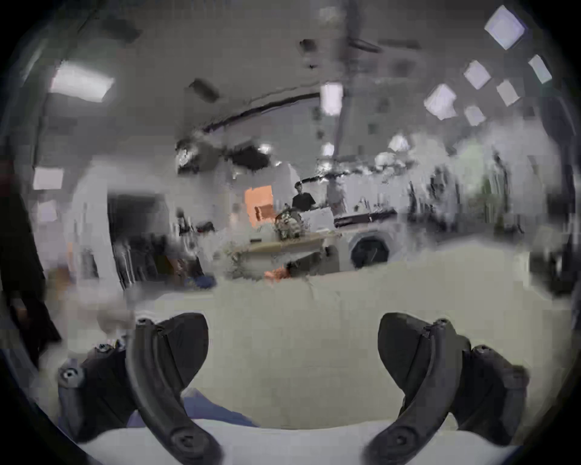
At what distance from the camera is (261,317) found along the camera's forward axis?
560 mm

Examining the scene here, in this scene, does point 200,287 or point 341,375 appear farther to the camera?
point 200,287

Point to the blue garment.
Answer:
(214, 409)

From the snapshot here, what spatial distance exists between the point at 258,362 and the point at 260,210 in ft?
21.703

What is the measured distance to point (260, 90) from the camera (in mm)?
3491

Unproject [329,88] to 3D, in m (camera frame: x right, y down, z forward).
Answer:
(0.792, -2.967, 2.659)

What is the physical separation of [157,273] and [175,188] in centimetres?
264.6

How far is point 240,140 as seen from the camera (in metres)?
6.499

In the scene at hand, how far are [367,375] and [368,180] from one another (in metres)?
7.821

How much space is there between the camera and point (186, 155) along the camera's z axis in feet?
15.456

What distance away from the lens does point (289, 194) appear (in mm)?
6324

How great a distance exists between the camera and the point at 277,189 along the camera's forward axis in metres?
6.401

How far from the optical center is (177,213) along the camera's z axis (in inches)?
129.62

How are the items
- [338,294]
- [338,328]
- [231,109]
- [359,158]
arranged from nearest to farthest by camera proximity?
1. [338,328]
2. [338,294]
3. [231,109]
4. [359,158]

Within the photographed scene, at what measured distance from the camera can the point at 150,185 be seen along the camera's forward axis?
3.705 metres

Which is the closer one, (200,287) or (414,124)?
(200,287)

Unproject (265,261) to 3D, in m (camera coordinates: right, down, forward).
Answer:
(-0.227, 0.262, 1.550)

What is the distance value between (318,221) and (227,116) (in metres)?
4.322
